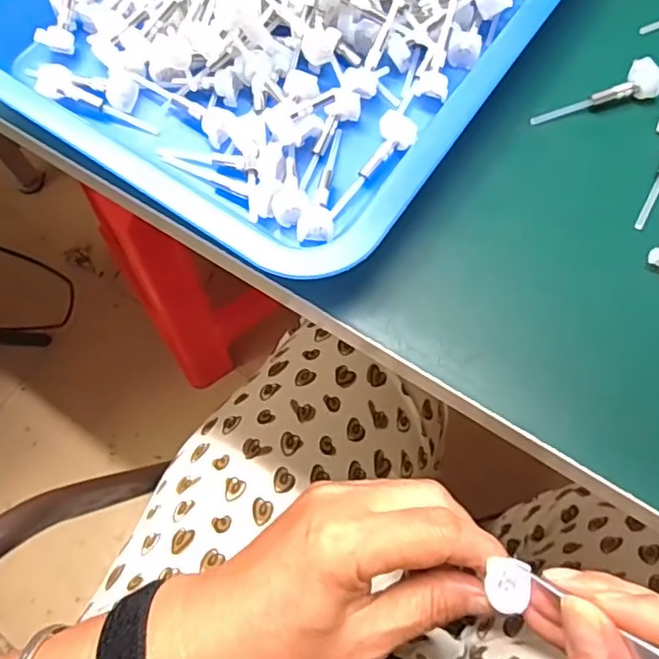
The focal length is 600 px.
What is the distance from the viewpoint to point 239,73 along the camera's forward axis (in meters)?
0.290

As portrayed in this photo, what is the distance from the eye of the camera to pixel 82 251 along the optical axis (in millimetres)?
1117

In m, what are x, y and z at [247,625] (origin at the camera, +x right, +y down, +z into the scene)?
(-0.031, 0.109, 0.235)

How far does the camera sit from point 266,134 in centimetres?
28.1

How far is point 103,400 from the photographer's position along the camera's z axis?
3.383 feet

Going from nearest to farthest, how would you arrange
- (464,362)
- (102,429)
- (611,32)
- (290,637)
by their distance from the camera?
(290,637) → (464,362) → (611,32) → (102,429)

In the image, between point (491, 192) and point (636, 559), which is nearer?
point (491, 192)

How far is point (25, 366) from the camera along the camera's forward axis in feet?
3.505

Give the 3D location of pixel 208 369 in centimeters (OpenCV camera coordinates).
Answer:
(-19.1, 5.9, 94.8)

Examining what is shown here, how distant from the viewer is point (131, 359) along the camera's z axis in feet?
3.404

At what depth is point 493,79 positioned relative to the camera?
0.269 m

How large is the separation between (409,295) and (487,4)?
165 mm

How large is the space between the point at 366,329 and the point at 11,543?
285 mm

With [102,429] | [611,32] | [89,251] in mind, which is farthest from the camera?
[89,251]

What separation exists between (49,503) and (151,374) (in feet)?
2.018

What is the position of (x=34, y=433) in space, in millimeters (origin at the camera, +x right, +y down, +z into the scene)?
(-497, 170, 1018)

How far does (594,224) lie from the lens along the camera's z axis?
0.278m

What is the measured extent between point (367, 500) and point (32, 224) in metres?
1.180

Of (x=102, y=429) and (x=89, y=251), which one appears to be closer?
(x=102, y=429)

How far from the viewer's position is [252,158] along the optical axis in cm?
27.4

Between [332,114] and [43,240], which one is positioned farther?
[43,240]

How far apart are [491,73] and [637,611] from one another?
222 mm

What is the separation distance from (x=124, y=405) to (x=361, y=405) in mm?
646
